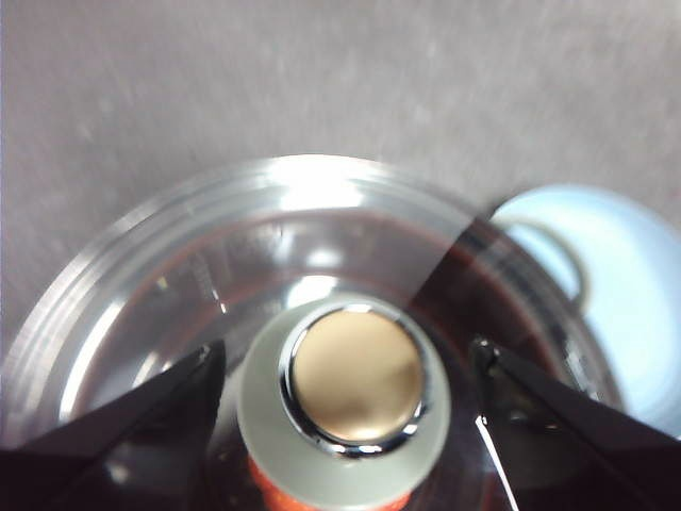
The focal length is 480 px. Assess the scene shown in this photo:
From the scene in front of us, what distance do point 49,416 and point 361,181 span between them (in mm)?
172

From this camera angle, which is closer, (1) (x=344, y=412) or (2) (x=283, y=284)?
(1) (x=344, y=412)

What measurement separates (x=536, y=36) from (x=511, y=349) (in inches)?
16.07

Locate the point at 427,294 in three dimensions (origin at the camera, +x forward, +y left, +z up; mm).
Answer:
(265, -43, -21)

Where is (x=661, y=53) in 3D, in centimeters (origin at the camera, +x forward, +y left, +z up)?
(52.2, -33.8, 21.9)

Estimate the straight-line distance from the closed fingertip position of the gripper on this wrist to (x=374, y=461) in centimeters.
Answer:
4.3

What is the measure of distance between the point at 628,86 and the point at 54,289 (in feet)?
1.747

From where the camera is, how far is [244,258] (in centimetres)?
25.5

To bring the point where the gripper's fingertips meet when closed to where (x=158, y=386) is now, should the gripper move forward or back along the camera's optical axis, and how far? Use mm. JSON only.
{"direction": "back", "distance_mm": 32}

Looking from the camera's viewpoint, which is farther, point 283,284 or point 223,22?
point 223,22

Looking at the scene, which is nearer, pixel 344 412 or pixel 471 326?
pixel 344 412

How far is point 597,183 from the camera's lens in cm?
43.2

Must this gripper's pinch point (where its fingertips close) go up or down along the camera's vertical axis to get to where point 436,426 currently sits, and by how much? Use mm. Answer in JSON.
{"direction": "down", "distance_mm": 29}

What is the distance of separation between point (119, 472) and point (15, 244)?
33.7 centimetres

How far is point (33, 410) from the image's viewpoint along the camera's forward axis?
0.610 feet

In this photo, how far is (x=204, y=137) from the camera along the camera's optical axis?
0.407 meters

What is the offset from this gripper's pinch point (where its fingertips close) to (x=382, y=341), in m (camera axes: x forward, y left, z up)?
(0.014, -0.010, 0.001)

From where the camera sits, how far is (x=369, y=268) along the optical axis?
0.272 meters

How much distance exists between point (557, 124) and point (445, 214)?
280 millimetres

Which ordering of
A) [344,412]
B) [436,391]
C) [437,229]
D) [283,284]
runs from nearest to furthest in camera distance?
[344,412] < [436,391] < [437,229] < [283,284]

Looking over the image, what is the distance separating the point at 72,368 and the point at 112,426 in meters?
0.137

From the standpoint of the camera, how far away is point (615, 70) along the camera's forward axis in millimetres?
501

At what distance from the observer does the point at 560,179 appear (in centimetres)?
43.0

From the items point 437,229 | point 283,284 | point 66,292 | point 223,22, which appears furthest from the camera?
point 223,22

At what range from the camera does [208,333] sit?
0.856ft

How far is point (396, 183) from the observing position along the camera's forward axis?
0.826ft

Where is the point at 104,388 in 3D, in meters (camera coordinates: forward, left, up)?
(0.213, 0.107, -0.058)
